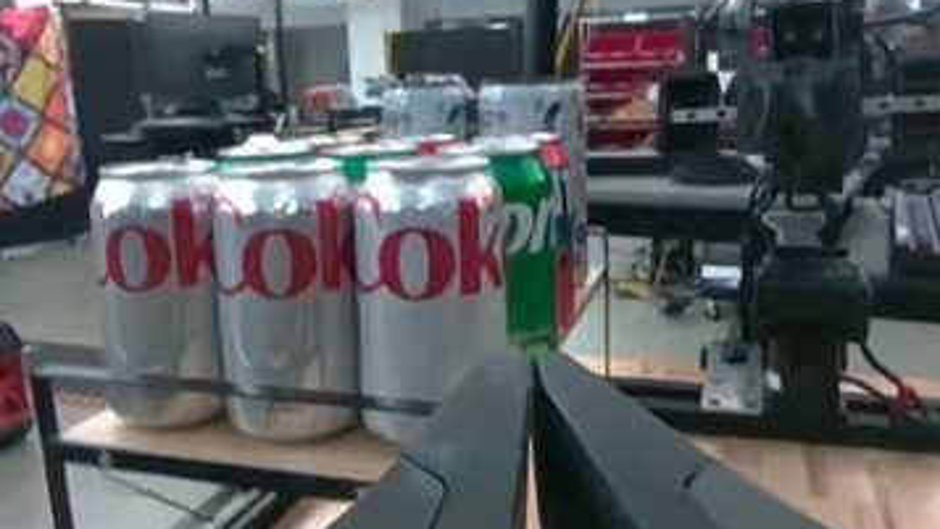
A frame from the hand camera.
Would a finger opening of 8 cm be too small for the silver can near (280, 203)?
no
Tell me the move, in the camera's own directions (left/right, up/down, forward/back), that brings the green can near (522, 175) to where the silver can near (280, 203) is. Answer in cm.
10.7 to the left, 1.6 down and 6.0 back
